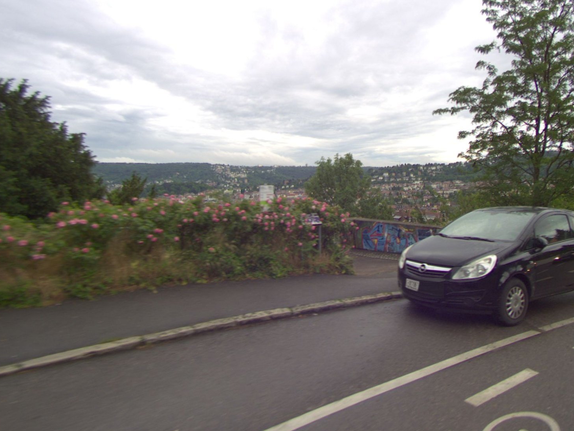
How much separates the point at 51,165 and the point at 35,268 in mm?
7506

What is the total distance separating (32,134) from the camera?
36.9 ft

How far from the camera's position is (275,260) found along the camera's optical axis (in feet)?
23.6

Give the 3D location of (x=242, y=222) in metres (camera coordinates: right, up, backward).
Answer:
(-0.76, -0.11, -6.89)

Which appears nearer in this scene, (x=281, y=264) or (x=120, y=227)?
(x=120, y=227)

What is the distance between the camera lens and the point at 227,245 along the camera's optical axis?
697 centimetres

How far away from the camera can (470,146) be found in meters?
17.1

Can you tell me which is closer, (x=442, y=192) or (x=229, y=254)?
(x=229, y=254)

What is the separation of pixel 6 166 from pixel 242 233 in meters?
7.43

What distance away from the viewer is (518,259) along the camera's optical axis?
475 cm

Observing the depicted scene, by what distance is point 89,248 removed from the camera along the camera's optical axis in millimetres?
5541

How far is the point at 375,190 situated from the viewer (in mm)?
26213

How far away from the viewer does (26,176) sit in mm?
11645

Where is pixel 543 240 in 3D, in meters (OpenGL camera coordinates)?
(3.43, -0.32, -4.97)

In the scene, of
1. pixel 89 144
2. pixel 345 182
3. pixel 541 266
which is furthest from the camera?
pixel 345 182

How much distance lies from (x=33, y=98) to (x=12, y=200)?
384 cm

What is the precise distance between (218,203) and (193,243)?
0.81 metres

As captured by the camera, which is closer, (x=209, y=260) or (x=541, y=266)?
(x=541, y=266)

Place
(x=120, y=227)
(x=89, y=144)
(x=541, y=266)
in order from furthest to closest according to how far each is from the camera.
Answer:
1. (x=89, y=144)
2. (x=120, y=227)
3. (x=541, y=266)

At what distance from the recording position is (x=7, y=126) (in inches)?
485

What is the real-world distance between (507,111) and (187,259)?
1621 centimetres

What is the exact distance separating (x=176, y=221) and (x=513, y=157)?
15.9 m

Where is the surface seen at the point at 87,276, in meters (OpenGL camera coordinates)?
(-2.78, -0.82, -5.71)
